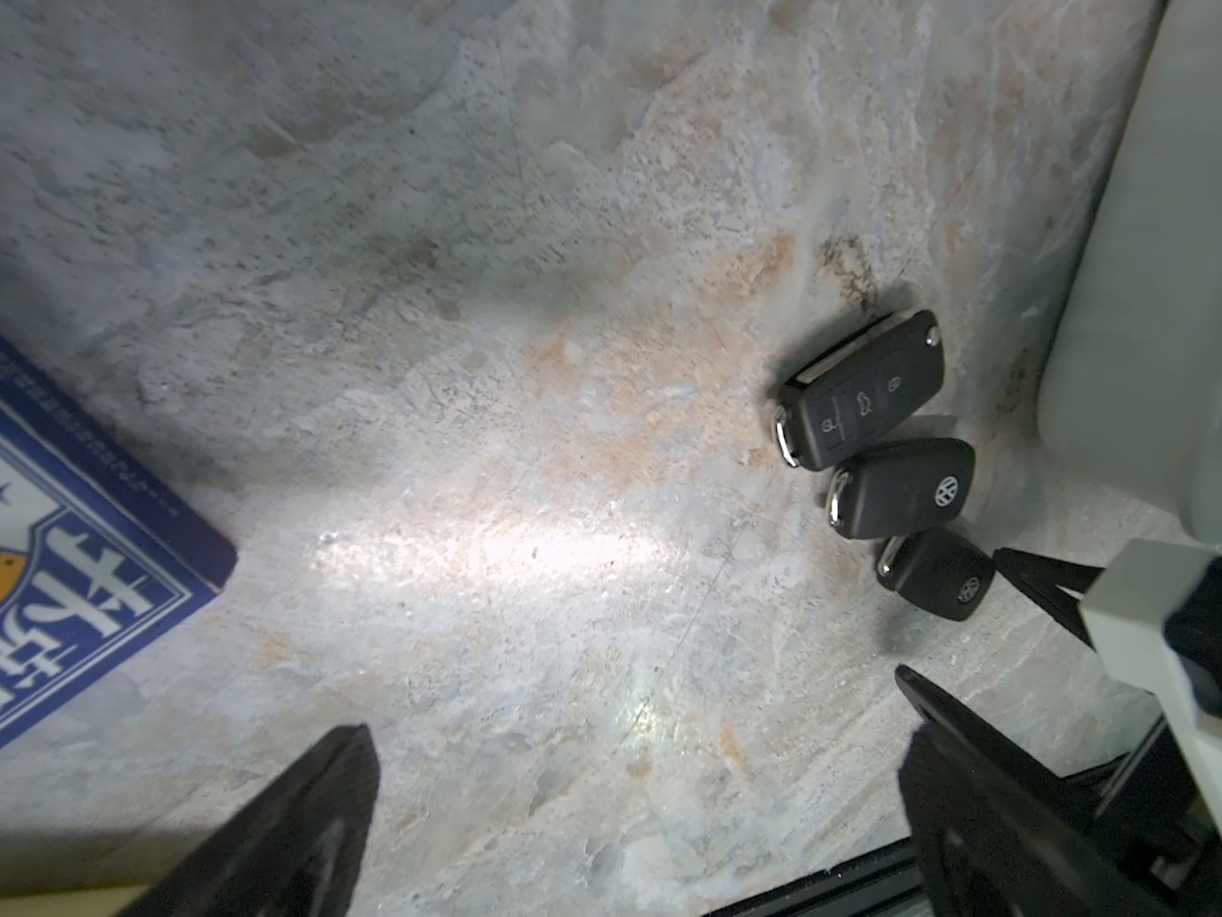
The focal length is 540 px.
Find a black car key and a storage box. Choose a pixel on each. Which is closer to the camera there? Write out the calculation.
Black car key: at (860, 389), depth ~ 17.5 cm
Storage box: at (41, 557), depth ~ 9.9 cm
Depths: 9.9 < 17.5
Answer: storage box
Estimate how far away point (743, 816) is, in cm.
24.5
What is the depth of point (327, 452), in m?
0.131
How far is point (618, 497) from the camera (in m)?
0.168
